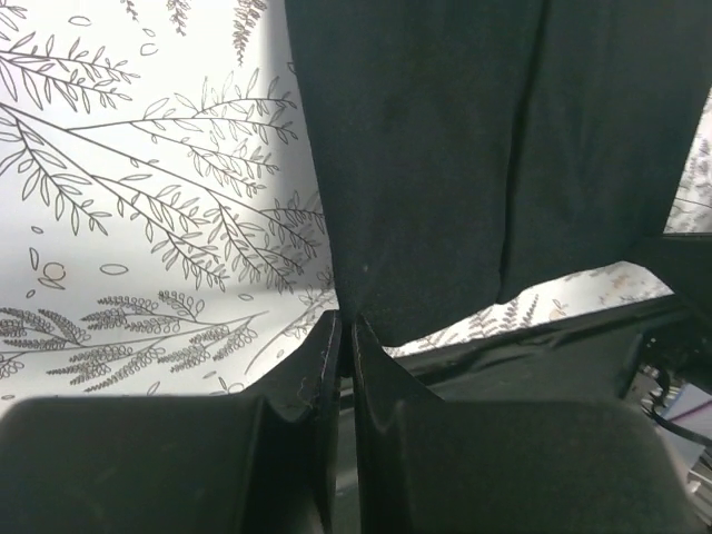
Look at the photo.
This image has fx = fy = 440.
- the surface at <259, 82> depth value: 14 cm
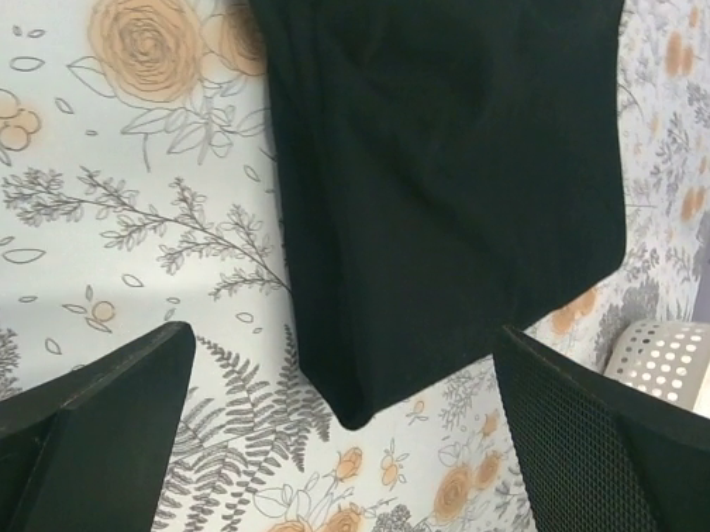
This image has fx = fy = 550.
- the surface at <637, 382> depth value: 48 cm
